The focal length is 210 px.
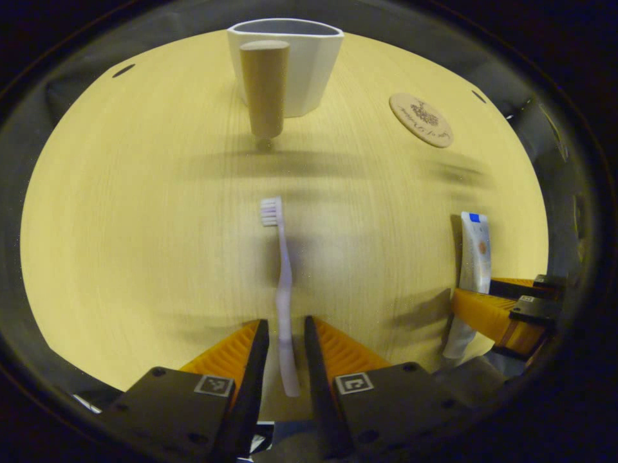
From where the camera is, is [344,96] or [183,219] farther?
[344,96]

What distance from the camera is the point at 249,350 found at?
0.293ft

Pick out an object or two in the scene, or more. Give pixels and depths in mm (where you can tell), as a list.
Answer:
- coaster (421, 120): 194 mm
- desktop (135, 244): 128 mm
- toothbrush (283, 296): 137 mm
- cup (297, 60)

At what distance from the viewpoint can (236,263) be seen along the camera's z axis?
0.14 meters

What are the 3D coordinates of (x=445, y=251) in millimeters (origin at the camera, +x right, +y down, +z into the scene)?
(135, 21, 170)

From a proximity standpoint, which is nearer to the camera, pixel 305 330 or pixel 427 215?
pixel 305 330

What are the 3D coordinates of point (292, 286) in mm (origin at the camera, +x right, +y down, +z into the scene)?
(-11, 45, 144)

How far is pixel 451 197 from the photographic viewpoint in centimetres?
18.3

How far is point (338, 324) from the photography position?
145 mm

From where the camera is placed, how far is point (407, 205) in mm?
170

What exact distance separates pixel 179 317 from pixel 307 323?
0.330 ft

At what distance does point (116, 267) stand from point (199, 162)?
5.25 inches

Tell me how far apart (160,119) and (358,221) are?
24.0 cm

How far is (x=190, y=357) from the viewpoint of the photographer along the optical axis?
0.392 ft

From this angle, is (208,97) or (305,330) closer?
(305,330)

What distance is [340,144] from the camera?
17.3cm

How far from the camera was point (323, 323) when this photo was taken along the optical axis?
0.416 feet

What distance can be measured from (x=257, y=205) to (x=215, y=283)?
73 mm
